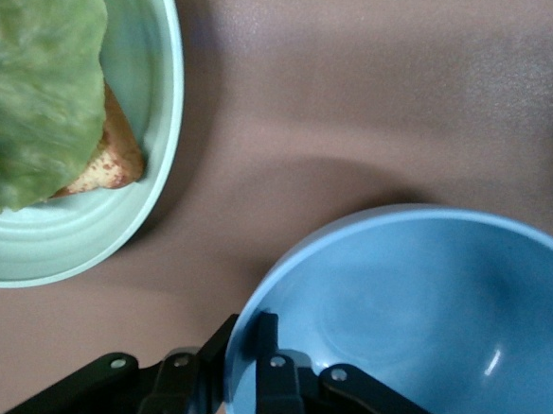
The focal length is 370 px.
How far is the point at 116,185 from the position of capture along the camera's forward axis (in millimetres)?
144

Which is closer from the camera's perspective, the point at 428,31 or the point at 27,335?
the point at 428,31

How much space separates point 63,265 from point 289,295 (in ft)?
0.334

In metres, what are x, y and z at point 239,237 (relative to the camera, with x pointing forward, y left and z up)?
(0.175, 0.018, -0.015)

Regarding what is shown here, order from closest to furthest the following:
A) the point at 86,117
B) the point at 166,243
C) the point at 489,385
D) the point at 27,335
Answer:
1. the point at 86,117
2. the point at 489,385
3. the point at 166,243
4. the point at 27,335

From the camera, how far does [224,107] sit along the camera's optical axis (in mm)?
153

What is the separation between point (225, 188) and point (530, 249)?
0.392 feet

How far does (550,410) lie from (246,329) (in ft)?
0.372

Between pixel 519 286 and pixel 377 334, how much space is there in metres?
0.063

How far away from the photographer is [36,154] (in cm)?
13.6

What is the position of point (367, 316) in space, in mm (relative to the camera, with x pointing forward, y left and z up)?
(170, -42, -51)

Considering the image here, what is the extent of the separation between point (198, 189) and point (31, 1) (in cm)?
8.9

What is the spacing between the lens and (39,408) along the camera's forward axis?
0.092 meters

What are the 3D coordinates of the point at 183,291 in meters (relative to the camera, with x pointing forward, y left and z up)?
(0.191, 0.049, -0.044)

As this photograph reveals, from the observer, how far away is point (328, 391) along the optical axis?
106 millimetres

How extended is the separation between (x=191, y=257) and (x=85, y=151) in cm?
7.3

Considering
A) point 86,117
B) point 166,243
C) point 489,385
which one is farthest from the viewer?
point 166,243

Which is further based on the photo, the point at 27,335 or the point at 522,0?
the point at 27,335

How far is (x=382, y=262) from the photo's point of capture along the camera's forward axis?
16.0 cm

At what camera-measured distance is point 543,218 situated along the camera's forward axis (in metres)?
0.157

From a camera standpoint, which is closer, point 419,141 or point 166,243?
point 419,141

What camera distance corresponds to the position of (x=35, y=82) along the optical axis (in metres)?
0.123

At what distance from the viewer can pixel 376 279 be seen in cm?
16.3
